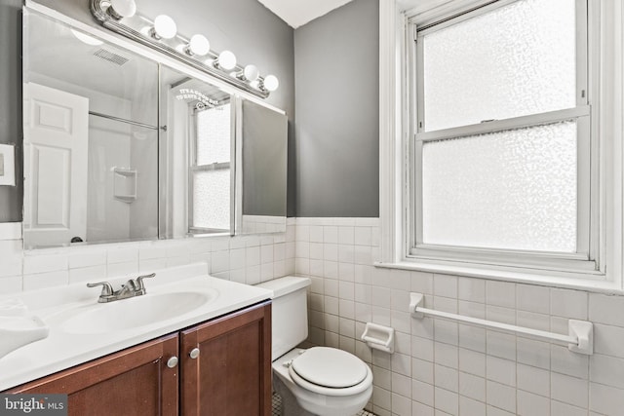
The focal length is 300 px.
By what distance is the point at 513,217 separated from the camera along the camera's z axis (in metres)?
1.46

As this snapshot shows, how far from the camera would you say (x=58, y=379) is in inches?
27.3

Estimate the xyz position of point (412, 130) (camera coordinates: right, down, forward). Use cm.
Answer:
(58, -45, 174)

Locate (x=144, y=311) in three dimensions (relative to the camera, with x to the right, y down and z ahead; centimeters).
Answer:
(-65, 40, 117)

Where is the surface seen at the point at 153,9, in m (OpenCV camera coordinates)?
(-0.70, -0.88, 1.33)

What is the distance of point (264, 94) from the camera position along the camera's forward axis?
1.83 m

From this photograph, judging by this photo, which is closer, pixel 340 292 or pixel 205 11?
pixel 205 11

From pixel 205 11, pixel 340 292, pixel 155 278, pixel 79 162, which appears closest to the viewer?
pixel 79 162

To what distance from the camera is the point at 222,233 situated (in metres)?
1.60

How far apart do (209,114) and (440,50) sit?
4.30ft

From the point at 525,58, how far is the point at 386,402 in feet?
6.27

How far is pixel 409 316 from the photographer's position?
1600 millimetres

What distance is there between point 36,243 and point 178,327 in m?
0.58

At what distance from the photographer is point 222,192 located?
63.6 inches

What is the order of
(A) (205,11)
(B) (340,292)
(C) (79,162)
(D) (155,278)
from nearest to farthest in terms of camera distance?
(C) (79,162) < (D) (155,278) < (A) (205,11) < (B) (340,292)

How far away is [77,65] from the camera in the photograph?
1112 millimetres

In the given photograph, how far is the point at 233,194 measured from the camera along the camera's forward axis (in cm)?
167

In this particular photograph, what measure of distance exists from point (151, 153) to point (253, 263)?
2.65 feet

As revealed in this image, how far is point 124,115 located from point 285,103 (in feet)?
3.42

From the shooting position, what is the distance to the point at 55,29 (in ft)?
3.47

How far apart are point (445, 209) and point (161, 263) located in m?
1.46

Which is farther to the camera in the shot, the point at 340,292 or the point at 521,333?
the point at 340,292

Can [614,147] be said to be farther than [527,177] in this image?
No
